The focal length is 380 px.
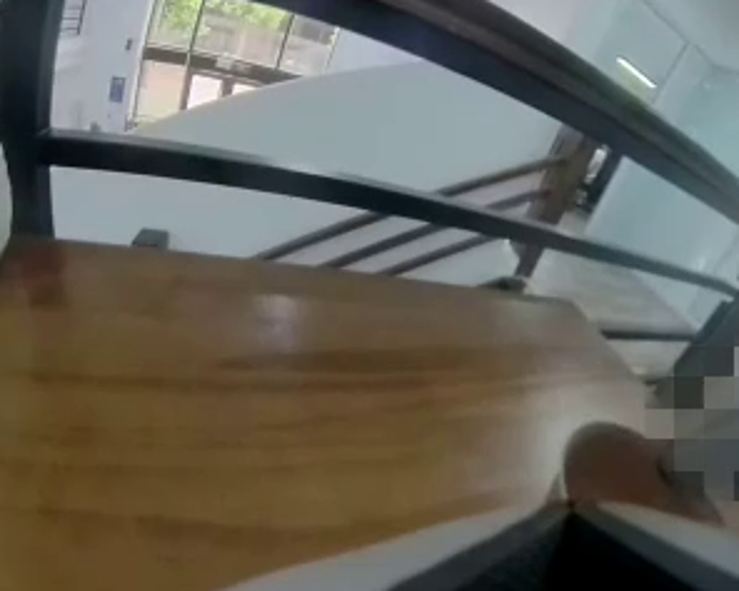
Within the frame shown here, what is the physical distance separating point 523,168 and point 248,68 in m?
6.22

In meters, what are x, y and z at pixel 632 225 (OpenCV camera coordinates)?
(2.660, -0.809, 3.263)

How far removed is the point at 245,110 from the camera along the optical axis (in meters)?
1.77

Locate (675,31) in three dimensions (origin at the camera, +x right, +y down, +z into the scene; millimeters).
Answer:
(2470, -2630, 2314)

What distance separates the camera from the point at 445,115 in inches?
72.49

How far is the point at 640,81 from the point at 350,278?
3.88 meters

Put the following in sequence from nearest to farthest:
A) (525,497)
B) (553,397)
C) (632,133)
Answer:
(525,497) → (553,397) → (632,133)

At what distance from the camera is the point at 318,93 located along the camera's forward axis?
176.5 centimetres

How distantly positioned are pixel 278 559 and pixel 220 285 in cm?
22.4

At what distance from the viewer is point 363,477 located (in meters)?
0.21

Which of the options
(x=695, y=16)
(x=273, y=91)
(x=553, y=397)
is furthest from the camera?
(x=695, y=16)

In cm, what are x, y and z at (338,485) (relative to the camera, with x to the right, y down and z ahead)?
(-2.3, 10.3, 21.0)

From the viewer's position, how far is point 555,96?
38.6cm

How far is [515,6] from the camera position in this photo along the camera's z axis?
303.3cm

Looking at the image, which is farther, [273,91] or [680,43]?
[680,43]

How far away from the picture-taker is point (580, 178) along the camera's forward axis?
196.2 centimetres

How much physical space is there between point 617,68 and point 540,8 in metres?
0.89

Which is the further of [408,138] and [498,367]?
[408,138]

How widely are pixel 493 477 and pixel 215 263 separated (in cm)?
29.3

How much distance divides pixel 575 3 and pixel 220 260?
3345 millimetres

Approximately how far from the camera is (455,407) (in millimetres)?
272

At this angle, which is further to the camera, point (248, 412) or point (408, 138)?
point (408, 138)

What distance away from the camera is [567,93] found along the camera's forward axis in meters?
0.38
